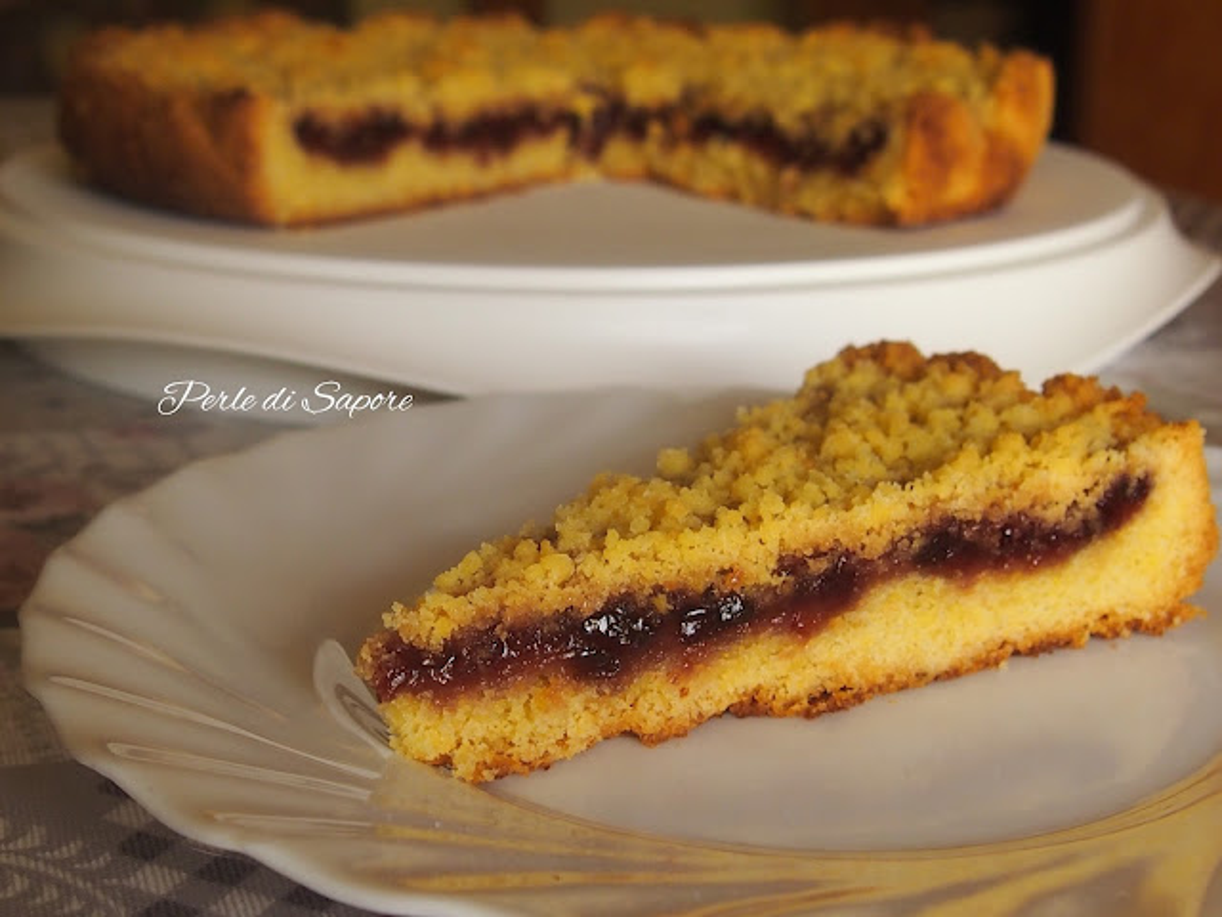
Operator: If you measured the longest edge of the crumbly golden pastry at [548, 113] and of the dark plum jam filling at [739, 614], which would be greater?
Robot: the crumbly golden pastry
Operator: I want to know how far the dark plum jam filling at [739, 614] is from the camera. In centimeters, please.
Robot: 34.2 cm
